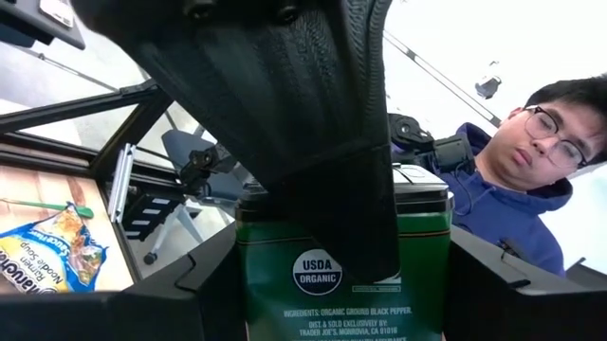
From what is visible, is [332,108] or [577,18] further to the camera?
[577,18]

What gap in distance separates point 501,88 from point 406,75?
3.272 ft

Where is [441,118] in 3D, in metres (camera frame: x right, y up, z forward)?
(1.503, 0.607, 3.400)

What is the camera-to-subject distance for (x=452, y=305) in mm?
80

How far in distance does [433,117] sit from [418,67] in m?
0.635

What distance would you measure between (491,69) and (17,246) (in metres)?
3.833

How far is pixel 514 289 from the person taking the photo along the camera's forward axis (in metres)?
0.059

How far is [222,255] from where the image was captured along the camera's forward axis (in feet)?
0.245

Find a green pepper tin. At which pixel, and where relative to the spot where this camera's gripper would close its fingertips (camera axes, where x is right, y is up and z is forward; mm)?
[275, 289], offset (-18, -11, -30)

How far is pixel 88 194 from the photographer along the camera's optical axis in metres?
0.575

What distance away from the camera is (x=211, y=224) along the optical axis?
236.9cm

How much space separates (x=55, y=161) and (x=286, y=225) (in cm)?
65.4

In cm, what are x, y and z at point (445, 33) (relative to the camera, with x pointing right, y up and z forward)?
(156.6, 157.7, 343.1)

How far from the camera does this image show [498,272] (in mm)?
65

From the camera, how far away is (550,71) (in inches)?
114.85

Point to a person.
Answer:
[517, 185]

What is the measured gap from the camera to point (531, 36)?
117.45 inches

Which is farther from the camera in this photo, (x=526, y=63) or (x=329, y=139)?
(x=526, y=63)

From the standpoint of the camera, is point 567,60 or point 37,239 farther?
point 567,60
